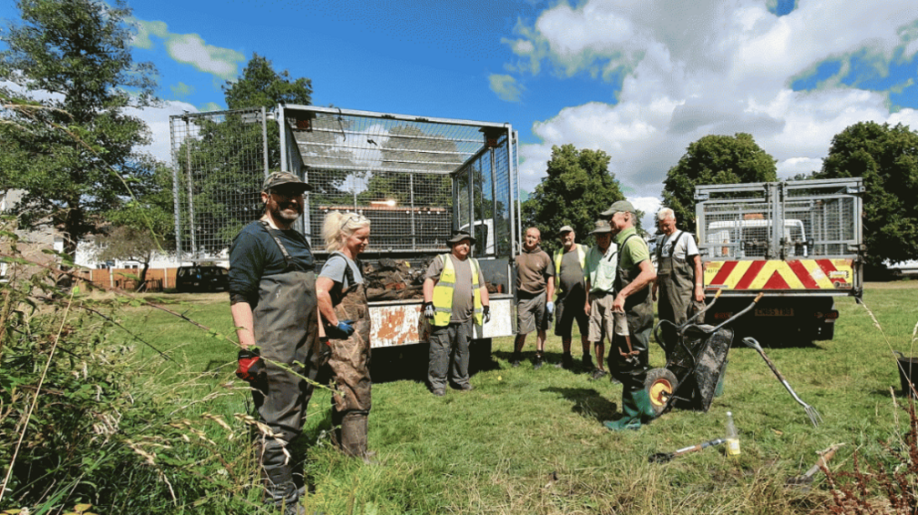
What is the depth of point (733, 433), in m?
2.973
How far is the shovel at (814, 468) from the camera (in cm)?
244.7
